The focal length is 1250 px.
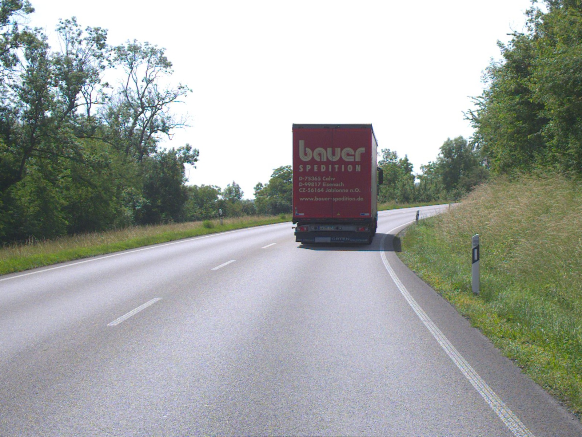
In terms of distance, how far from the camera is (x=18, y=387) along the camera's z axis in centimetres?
1021

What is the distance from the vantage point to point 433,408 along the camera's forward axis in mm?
9213

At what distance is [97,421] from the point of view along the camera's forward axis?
866 cm

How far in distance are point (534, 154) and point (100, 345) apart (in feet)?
112

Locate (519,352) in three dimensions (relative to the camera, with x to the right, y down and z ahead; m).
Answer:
(2.25, 1.31, 12.27)

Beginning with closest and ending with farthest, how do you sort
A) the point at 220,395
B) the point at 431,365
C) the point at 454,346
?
1. the point at 220,395
2. the point at 431,365
3. the point at 454,346

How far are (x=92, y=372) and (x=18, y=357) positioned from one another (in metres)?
1.32

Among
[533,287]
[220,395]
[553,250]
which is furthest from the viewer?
[553,250]

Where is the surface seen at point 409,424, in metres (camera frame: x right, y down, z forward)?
(0.82, 1.41, 8.59)

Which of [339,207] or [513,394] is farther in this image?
[339,207]

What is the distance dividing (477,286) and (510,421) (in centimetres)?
1309

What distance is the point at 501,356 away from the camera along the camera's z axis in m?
12.4

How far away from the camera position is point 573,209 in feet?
87.8

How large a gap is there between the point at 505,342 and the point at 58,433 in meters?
6.50

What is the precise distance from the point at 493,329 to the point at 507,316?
1.67m

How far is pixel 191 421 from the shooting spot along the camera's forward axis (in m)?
8.65

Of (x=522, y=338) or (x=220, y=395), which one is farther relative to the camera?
(x=522, y=338)

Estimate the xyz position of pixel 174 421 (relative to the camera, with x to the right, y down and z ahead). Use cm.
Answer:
(-81, 139, 866)

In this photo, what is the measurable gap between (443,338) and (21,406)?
5.85m

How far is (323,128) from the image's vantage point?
39.0 meters

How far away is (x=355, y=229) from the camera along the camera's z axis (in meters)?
39.2

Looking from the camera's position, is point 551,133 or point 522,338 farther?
point 551,133

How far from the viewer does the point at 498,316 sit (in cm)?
1620
